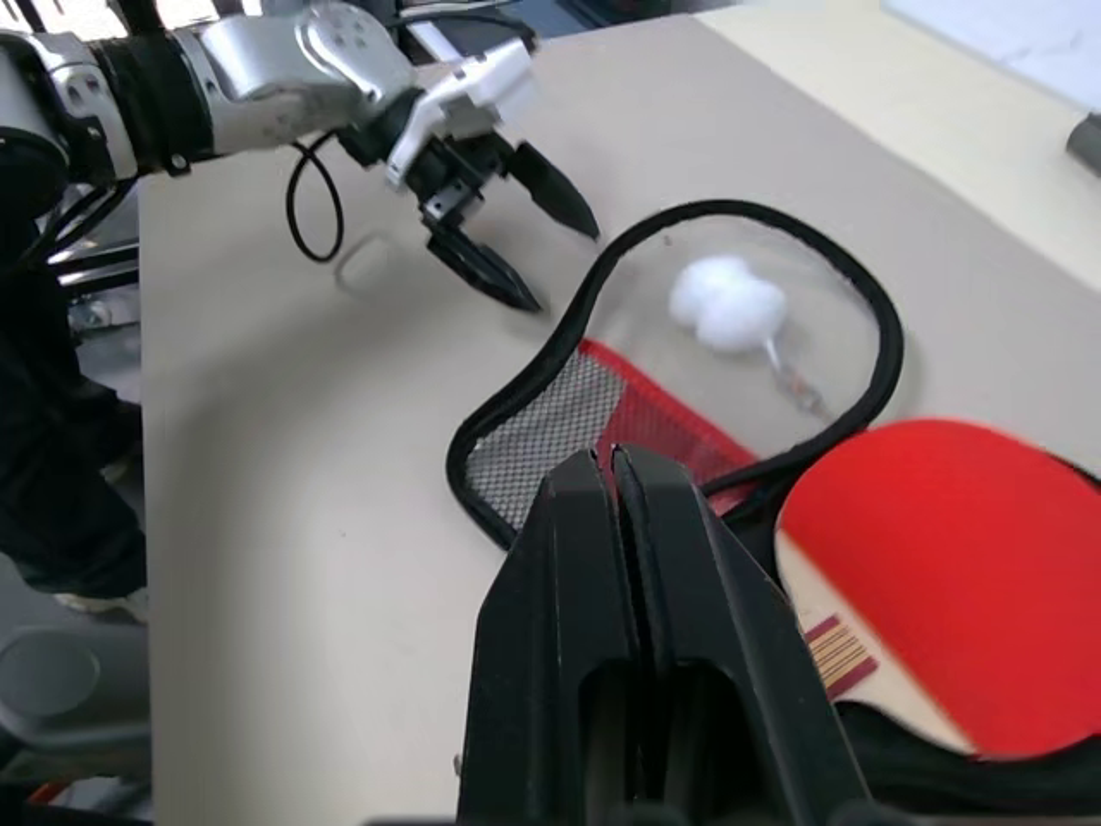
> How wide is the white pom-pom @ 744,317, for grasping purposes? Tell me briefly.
A grasp on the white pom-pom @ 744,317 requires a jaw opening of about 4.3 cm.
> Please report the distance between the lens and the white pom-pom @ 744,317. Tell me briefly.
The white pom-pom @ 744,317 appears at a camera distance of 38.8 cm.
